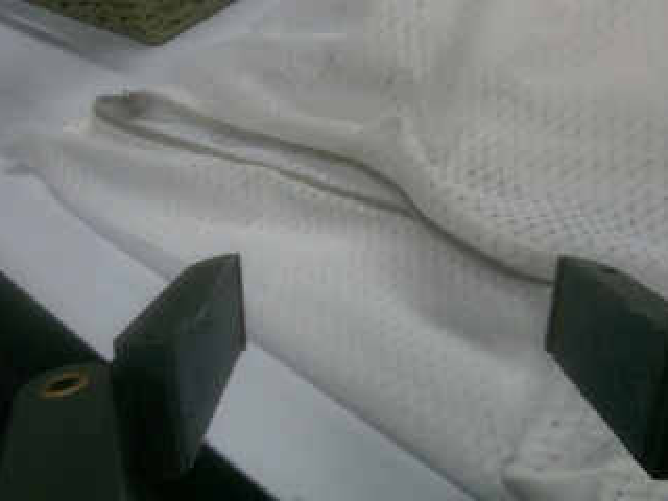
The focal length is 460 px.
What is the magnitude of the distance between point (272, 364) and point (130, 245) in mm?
104

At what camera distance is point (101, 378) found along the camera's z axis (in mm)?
66

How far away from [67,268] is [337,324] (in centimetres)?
14.0

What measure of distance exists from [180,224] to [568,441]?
19.9 cm

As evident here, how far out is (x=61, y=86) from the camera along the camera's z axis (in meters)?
0.337

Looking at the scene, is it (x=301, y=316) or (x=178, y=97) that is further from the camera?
(x=178, y=97)

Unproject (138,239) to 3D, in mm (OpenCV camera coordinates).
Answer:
(-99, -6, 236)

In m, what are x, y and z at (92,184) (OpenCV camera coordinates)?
(-0.137, -0.038, 0.264)

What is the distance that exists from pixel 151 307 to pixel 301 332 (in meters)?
0.119

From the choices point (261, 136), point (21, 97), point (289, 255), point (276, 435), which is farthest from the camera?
point (21, 97)

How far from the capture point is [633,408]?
72mm

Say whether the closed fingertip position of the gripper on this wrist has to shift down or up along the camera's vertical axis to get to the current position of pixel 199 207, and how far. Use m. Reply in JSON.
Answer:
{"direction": "up", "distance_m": 0.029}

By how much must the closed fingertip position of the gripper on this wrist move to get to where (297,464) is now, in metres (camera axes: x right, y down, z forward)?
(-0.027, 0.070, 0.051)

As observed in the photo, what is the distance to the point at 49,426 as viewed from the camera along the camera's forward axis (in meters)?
0.057

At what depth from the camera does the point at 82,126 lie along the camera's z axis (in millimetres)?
298

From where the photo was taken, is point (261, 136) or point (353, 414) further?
point (261, 136)

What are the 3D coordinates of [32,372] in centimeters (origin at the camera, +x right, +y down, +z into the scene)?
(-13.8, 5.6, 21.3)

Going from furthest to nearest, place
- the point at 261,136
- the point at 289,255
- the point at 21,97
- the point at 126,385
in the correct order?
the point at 21,97 → the point at 261,136 → the point at 289,255 → the point at 126,385

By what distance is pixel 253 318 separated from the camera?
20.1cm

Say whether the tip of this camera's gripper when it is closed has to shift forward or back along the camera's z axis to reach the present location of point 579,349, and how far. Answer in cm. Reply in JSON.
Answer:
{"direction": "back", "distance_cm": 2.3}

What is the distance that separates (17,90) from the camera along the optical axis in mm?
338

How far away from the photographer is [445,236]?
0.664 feet

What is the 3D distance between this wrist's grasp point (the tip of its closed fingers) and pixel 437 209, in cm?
10.3

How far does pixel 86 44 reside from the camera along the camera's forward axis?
1.226 feet

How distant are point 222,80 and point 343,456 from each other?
0.775 ft

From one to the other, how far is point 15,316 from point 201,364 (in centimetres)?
20.5
